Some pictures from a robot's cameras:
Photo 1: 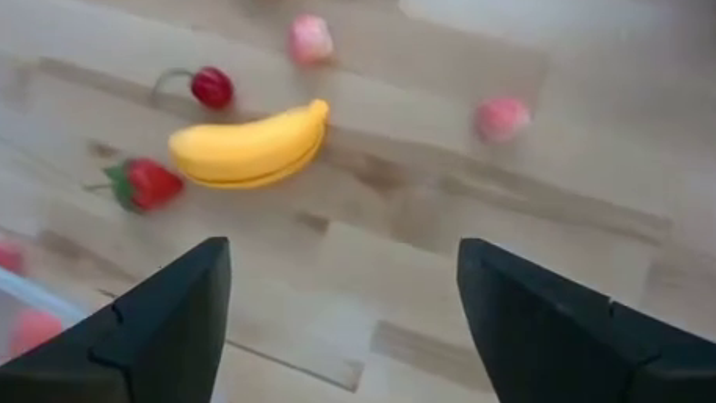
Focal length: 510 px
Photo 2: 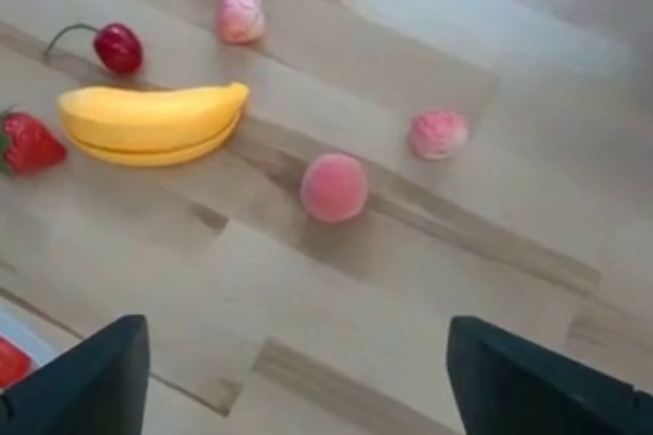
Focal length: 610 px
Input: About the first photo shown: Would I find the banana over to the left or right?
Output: left
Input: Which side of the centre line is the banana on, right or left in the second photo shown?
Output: left
